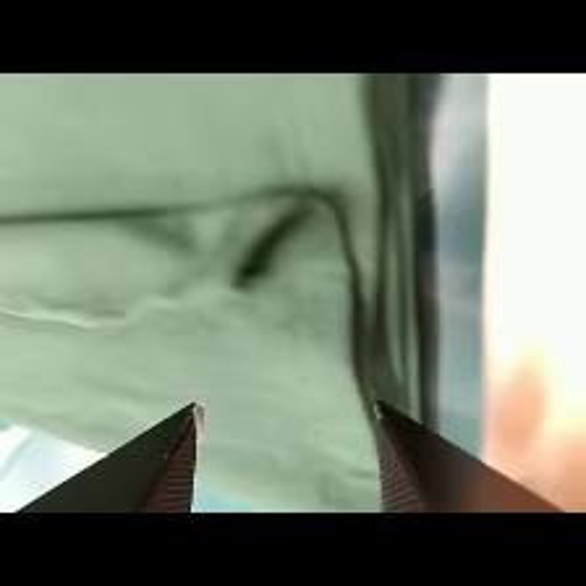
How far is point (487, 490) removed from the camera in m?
0.110

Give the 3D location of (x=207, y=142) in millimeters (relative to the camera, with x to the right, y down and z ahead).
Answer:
(-15, -61, 198)

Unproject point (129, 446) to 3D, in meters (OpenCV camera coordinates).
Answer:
(-0.029, 0.028, 0.137)

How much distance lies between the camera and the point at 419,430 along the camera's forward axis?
0.141m

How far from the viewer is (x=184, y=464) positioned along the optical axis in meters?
0.150

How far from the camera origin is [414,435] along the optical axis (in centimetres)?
13.8

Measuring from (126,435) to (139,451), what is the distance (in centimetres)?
17.0

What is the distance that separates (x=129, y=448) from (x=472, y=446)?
0.423ft

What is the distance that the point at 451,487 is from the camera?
11.3cm

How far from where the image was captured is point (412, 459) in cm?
12.9

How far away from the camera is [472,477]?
11.5cm

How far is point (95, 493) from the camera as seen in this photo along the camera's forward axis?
0.368 feet

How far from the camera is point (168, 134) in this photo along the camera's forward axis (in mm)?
204

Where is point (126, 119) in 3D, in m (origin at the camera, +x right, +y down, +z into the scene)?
(-0.044, -0.072, 0.208)
